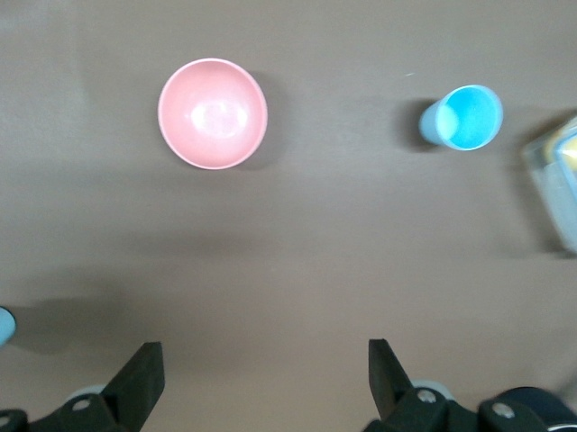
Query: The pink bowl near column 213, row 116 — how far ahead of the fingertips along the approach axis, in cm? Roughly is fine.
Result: Along the gripper's pointing direction, the pink bowl near column 213, row 116 lies ahead of the fingertips by 32 cm.
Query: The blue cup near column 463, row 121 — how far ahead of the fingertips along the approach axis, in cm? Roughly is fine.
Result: Along the gripper's pointing direction, the blue cup near column 463, row 121 lies ahead of the fingertips by 32 cm.
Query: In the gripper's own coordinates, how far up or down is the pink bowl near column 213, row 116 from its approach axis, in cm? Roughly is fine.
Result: The up/down move of the end effector in its own frame that lines it up with the pink bowl near column 213, row 116 is 16 cm up.
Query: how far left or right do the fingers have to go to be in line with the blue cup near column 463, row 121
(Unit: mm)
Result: The left-right offset of the blue cup near column 463, row 121 with respect to the end effector is 249 mm right.
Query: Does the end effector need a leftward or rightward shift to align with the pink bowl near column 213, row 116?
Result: Relative to the end effector, the pink bowl near column 213, row 116 falls on the left.
